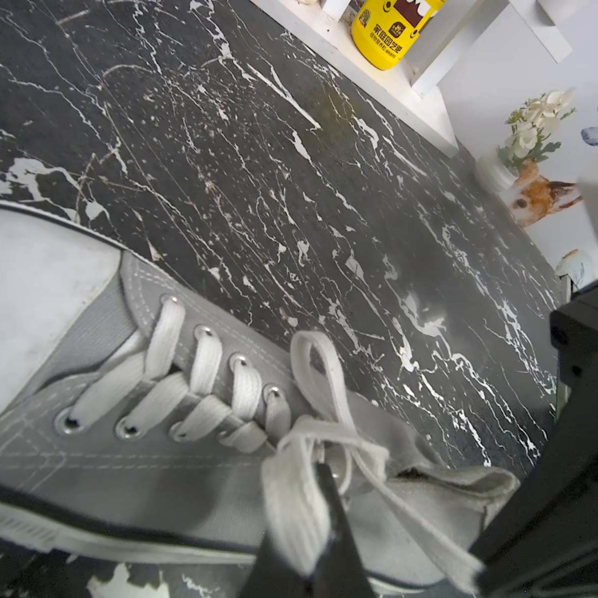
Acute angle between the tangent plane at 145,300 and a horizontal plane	12 deg
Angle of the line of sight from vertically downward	42 deg
